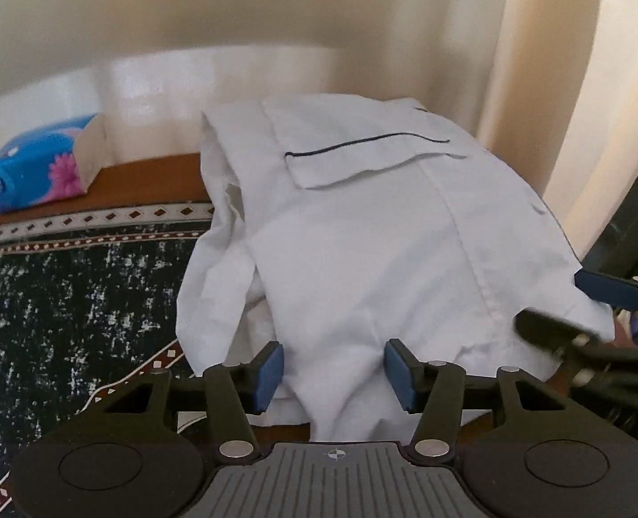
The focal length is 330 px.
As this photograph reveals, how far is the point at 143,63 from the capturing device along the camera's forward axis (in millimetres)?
257

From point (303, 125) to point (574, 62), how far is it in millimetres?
360

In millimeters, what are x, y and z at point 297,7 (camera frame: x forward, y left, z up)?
(259, 24, 248)

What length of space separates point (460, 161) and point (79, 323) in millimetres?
311

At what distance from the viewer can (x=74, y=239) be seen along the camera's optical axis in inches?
8.87

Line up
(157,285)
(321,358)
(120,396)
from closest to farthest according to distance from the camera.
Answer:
(120,396) < (321,358) < (157,285)

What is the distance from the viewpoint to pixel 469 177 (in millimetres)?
242

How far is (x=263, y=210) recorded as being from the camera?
0.20m

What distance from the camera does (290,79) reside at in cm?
31.4

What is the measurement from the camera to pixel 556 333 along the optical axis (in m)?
0.15

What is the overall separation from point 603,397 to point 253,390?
0.16 meters

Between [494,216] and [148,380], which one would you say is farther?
[494,216]

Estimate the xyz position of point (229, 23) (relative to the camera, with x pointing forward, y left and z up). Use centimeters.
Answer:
(25.6, 8.8, 22.9)

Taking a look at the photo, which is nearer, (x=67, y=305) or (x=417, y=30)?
(x=67, y=305)

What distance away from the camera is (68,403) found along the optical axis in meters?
0.14

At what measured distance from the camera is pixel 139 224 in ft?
0.81

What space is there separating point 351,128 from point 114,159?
0.26m

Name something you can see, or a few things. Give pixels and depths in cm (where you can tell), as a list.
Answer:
- tissue box (40, 166)
- white shirt (379, 246): 19.1 cm
